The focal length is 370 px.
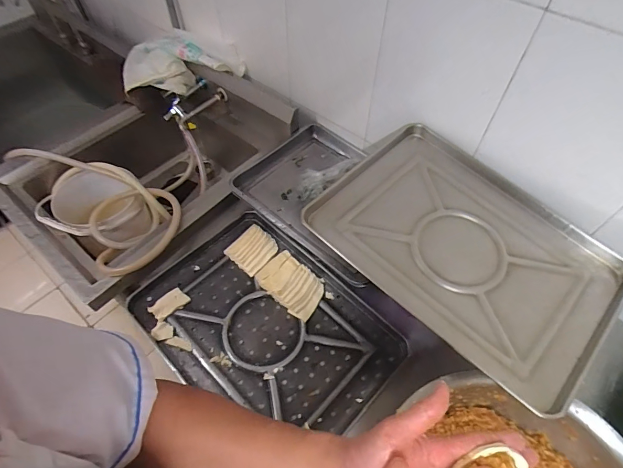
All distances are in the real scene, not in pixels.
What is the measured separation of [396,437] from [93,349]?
302 millimetres

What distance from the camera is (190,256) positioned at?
96.1cm

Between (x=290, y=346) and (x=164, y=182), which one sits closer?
(x=290, y=346)

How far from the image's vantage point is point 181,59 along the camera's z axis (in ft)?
3.792

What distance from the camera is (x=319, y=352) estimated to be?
2.785 feet

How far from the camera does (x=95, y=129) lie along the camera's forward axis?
117.1 centimetres

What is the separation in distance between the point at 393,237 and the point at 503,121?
1.128 feet

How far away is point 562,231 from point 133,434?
2.814ft

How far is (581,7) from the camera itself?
583 millimetres

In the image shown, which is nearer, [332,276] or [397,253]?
[397,253]

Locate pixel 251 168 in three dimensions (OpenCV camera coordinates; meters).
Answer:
(-0.173, -0.188, 1.061)

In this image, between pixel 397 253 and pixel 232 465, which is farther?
pixel 397 253

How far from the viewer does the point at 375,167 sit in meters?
0.888

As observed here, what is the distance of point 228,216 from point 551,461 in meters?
0.891

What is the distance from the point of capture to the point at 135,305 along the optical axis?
34.69 inches

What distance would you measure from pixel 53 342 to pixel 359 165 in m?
0.707

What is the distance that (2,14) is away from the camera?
1.157 meters

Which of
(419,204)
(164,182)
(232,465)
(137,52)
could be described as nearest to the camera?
(232,465)

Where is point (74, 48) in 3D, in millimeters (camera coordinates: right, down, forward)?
(-880, -690, 1367)

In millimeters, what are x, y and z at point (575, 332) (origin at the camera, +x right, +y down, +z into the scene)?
(483, 181, 676)

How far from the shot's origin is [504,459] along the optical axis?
341mm

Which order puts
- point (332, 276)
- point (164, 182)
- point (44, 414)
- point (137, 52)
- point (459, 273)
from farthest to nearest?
point (164, 182), point (137, 52), point (332, 276), point (459, 273), point (44, 414)

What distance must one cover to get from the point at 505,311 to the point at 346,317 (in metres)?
0.353
